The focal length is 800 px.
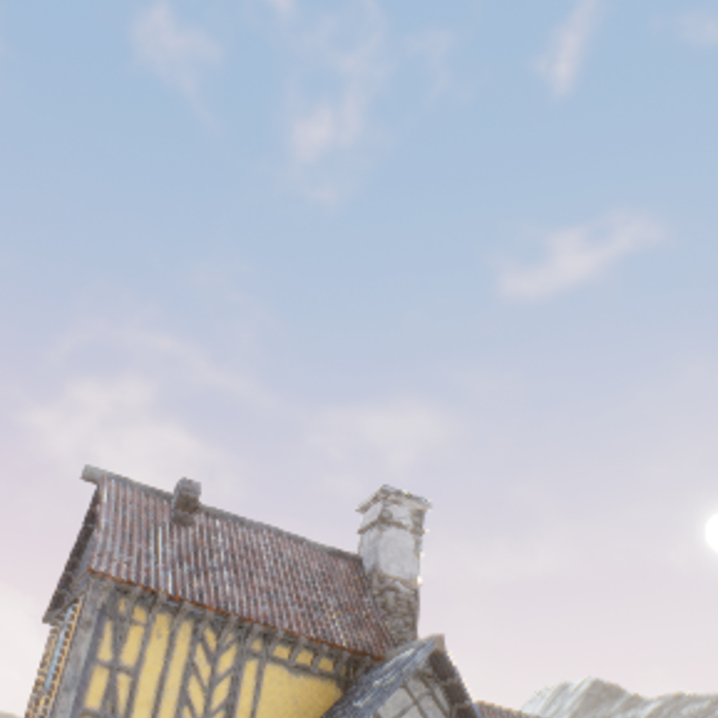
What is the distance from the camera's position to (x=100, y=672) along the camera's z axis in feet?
44.8

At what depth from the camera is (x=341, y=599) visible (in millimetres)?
17923

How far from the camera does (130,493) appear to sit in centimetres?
1757

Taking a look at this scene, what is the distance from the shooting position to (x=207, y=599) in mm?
15133

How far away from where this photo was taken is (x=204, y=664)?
14.7 metres

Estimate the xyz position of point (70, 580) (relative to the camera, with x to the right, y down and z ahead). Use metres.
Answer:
(-6.89, 5.43, 17.65)

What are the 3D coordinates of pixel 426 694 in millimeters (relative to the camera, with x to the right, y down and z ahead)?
(1203, 6563, 14825)

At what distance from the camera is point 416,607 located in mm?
19239

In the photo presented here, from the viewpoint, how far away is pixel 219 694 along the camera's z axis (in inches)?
576

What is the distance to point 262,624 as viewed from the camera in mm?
15402

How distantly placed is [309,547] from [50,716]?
774 centimetres

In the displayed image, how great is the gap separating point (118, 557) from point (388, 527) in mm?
7504

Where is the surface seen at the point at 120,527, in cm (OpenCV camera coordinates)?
(-515, 378, 1613)

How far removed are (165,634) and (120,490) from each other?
13.0 feet

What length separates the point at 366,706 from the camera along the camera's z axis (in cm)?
1382

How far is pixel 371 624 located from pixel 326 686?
6.68ft
